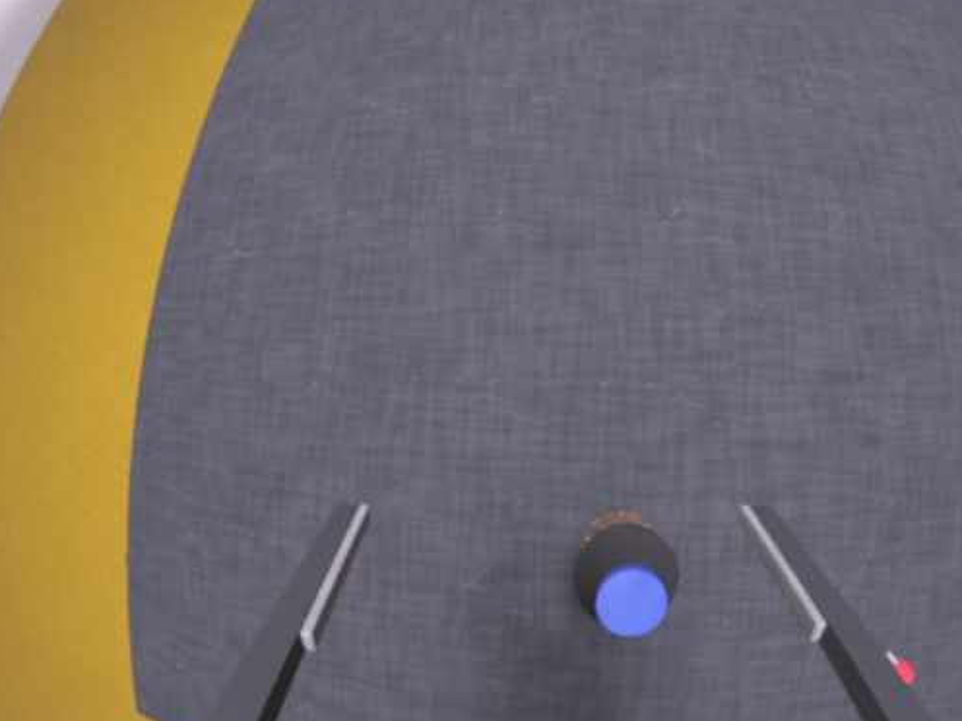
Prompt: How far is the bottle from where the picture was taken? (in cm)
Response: around 20.4cm

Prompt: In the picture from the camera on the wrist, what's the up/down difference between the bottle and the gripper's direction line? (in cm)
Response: down by 8.9cm

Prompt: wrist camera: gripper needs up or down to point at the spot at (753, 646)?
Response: down

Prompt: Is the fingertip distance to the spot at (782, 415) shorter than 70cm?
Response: yes

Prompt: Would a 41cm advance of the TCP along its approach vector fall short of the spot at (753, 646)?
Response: no

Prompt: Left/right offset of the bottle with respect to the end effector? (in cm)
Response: right by 4.0cm

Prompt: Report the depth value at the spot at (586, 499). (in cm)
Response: around 38.6cm

